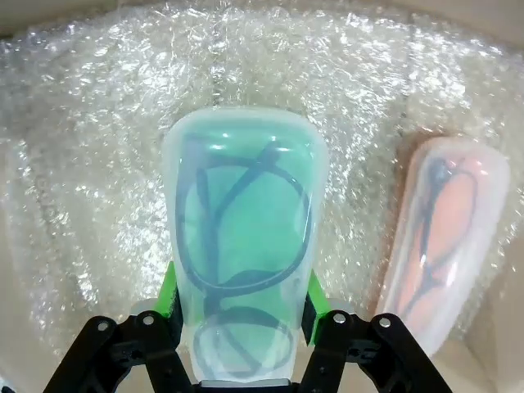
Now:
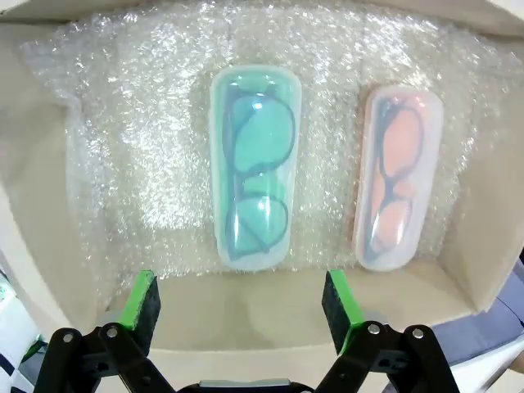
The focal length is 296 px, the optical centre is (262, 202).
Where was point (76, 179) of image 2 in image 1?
[25, 240]
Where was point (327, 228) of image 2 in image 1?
hidden
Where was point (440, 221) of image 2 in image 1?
[475, 297]
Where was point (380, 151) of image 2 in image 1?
[422, 229]
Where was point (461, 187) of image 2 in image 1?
[505, 259]
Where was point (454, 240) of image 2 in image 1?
[489, 319]
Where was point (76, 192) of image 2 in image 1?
[26, 256]
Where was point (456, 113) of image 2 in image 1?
[514, 171]
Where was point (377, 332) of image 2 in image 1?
on the gripper
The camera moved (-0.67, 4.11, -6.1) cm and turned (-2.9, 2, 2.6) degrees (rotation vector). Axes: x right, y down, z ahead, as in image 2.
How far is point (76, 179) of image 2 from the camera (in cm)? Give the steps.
Match in image 1: (25, 240)
Lens distortion: too large to triangulate
Estimated depth ~ 19.8 cm
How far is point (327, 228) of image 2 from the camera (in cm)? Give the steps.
Match in image 1: hidden, so can't triangulate
Estimated depth ~ 26.0 cm
